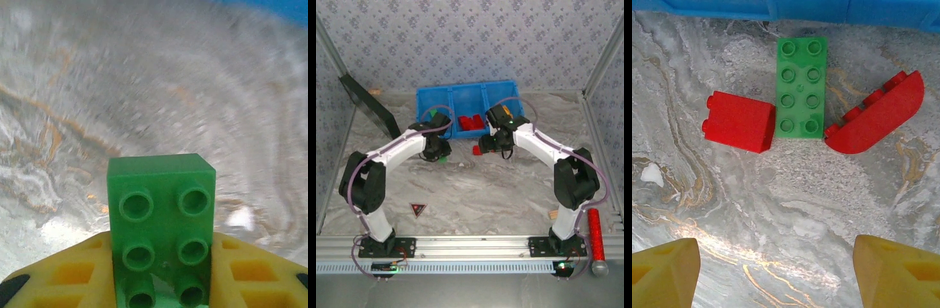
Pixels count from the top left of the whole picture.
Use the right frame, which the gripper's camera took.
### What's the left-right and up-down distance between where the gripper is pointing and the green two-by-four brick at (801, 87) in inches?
Right 0.7 inches, up 1.7 inches.

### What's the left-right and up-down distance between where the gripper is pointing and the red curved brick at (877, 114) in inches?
Right 2.3 inches, up 1.3 inches.

